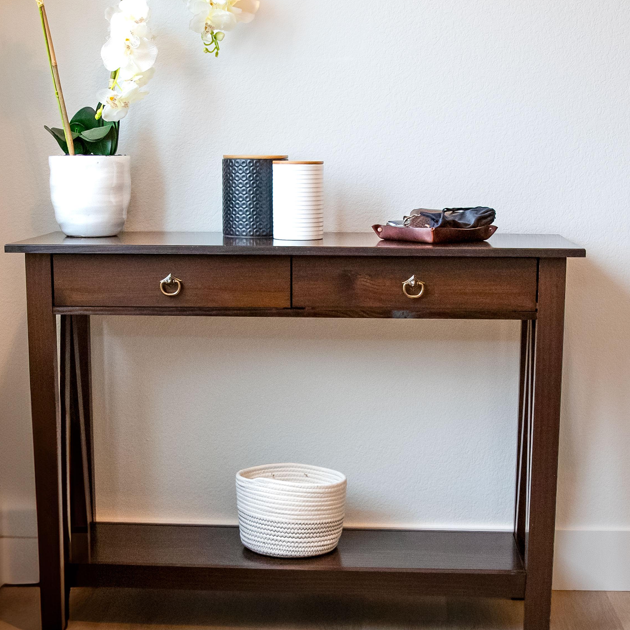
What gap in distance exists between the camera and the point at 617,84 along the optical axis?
1.94 meters

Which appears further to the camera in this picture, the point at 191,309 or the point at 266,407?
the point at 266,407

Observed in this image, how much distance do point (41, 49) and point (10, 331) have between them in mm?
663

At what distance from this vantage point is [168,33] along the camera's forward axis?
1.95m

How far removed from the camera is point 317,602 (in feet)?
6.56

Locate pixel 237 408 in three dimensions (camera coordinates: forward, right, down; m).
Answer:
(2.09, -0.18, 0.22)

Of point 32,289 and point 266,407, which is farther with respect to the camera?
point 266,407

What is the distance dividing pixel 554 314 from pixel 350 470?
2.20ft

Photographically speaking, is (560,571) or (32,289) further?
(560,571)

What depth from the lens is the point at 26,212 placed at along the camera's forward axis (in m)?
2.03

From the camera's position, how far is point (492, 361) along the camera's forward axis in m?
2.05

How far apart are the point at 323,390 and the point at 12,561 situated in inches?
33.6

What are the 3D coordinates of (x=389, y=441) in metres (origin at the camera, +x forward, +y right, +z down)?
(2.10, 0.18, 0.30)

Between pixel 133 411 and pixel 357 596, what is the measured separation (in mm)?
678

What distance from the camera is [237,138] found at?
199cm

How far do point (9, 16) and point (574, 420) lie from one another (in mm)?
1594

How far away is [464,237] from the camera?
5.67ft

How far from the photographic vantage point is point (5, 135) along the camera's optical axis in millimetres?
2002

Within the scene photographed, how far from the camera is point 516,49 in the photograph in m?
1.93

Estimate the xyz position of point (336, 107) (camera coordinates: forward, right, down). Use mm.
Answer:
(1966, 48, -468)

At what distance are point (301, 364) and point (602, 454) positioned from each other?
2.41ft
